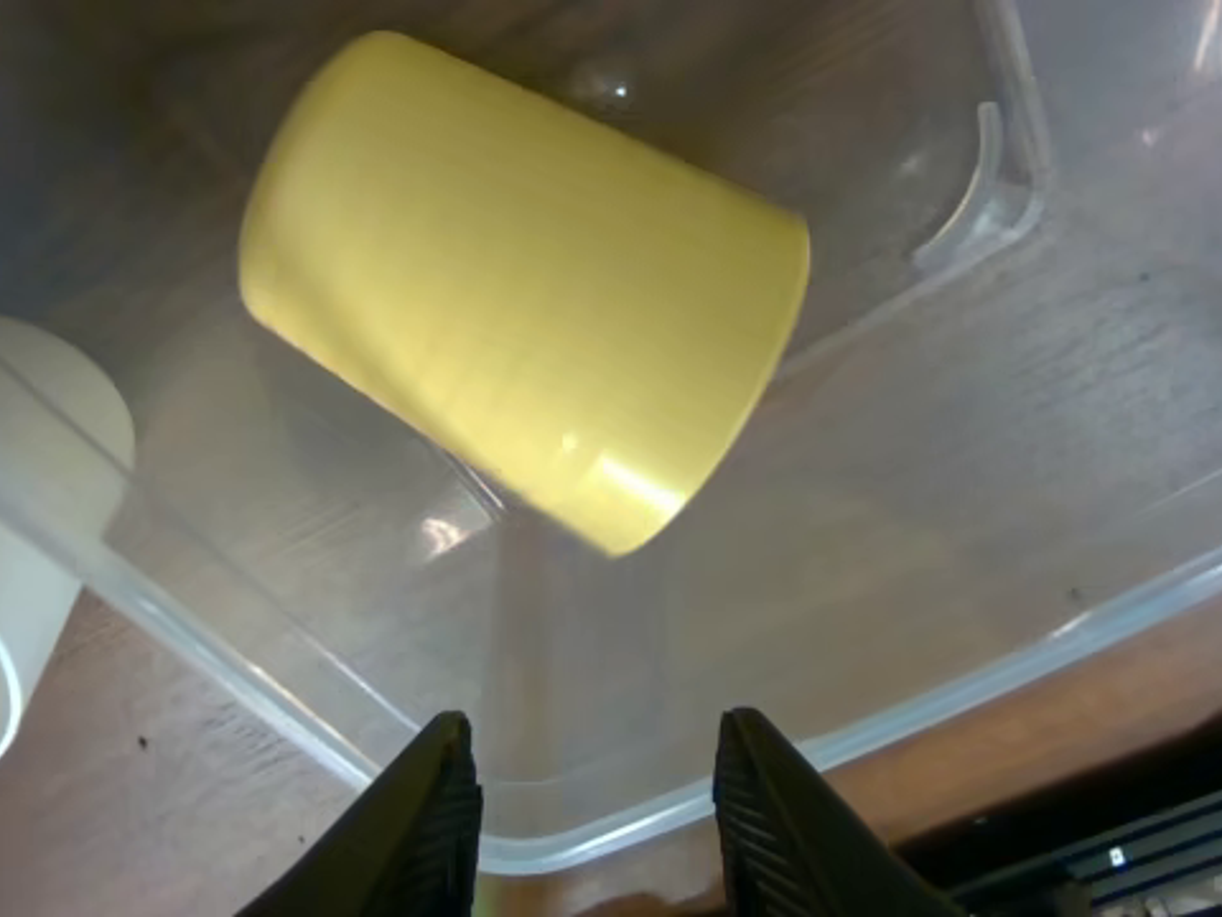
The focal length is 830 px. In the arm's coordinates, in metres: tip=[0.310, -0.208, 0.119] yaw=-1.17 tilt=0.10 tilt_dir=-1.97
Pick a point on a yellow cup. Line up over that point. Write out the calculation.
Yellow cup: at (533, 281)
Spot straight below the gripper: (582, 531)
Gap right in the picture ≈ -0.007 m
Gap up in the picture ≈ 0.039 m
Picture right, in the arm's axes = (cos(yaw), sin(yaw)) = (cos(-1.17), sin(-1.17)) = (0.390, -0.921)
Picture up, in the arm's axes = (-sin(yaw), cos(yaw)) = (0.921, 0.390)
Move = gap right * picture right + gap up * picture up = -0.007 * (0.390, -0.921) + 0.039 * (0.921, 0.390) = (0.033, 0.022) m
Target = tip + move = (0.310, -0.208) + (0.033, 0.022) = (0.343, -0.186) m
Length of the move = sqrt(0.033^2 + 0.022^2) = 0.040 m
Lined up before moving (within 0.02 m)? 0.040 >= 0.02, so no
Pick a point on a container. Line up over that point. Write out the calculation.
Container: at (1088, 411)
Spot straight below the gripper: (582, 531)
Gap right in the picture ≈ 0.145 m
Gap up in the picture ≈ -0.025 m (measured parallel to the ground, though from here the point appears above the landing spot)
Picture right, in the arm's axes = (cos(yaw), sin(yaw)) = (cos(-1.17), sin(-1.17)) = (0.390, -0.921)
Picture up, in the arm's axes = (-sin(yaw), cos(yaw)) = (0.921, 0.390)
Move = gap right * picture right + gap up * picture up = 0.145 * (0.390, -0.921) + (-0.025) * (0.921, 0.390) = (0.034, -0.143) m
Target = tip + move = (0.310, -0.208) + (0.034, -0.143) = (0.344, -0.351) m
Length of the move = sqrt(0.034^2 + (-0.143)^2) = 0.147 m
Lined up before moving (within 0.02 m)? 0.147 >= 0.02, so no
